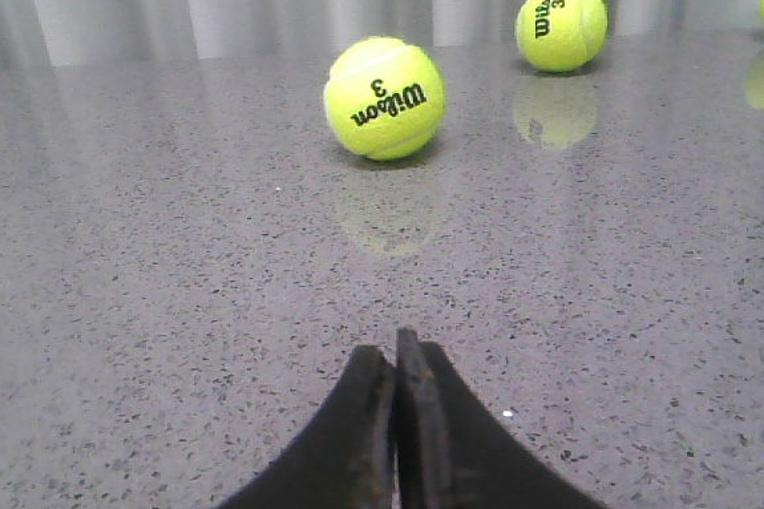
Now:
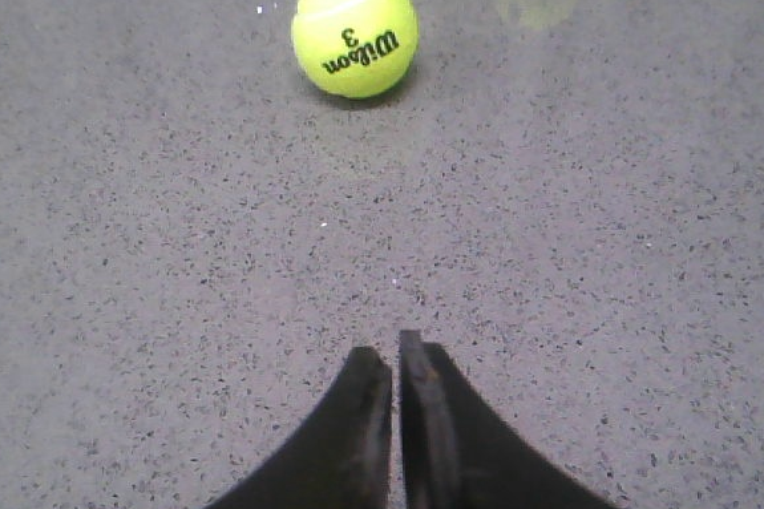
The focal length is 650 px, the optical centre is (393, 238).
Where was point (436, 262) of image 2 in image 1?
[467, 274]
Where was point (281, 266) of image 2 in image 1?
[299, 278]
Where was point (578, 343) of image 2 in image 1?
[633, 336]
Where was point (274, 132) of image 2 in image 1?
[301, 186]
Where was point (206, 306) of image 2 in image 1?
[216, 310]
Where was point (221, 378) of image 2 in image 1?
[224, 368]
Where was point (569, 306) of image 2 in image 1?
[617, 306]
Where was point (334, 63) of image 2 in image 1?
[363, 113]
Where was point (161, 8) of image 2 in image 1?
[205, 113]
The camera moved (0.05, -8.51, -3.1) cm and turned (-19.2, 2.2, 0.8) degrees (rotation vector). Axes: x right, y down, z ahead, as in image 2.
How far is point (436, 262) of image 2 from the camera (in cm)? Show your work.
Match in image 1: (467, 274)
Lens distortion: small
With the camera's turn undone = (467, 274) rotated by (19.2, -2.2, -0.8) degrees = (443, 51)
Shift in y = 51 − 262 = -211 px
Pixels from centre = 51 − 238 = -187 px
Depth = (focal length × move down − pixels from centre × move ahead) / shift = (650 × (-8.51) − (-187) × (-3.1)) / (-211) = (-5531.5 − 579.7) / (-211) = -6111.2 / (-211) = 29.0 cm
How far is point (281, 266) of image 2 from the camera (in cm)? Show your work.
Match in image 1: (299, 278)
Lens distortion: small
With the camera's turn undone = (299, 278) rotated by (19.2, -2.2, -0.8) degrees = (268, 57)
Shift in y = 57 − 266 = -209 px
Pixels from centre = 57 − 238 = -181 px
Depth = (focal length × move down − pixels from centre × move ahead) / shift = (650 × (-8.51) − (-181) × (-3.1)) / (-209) = (-5531.5 − 561.1) / (-209) = -6092.6 / (-209) = 29.2 cm
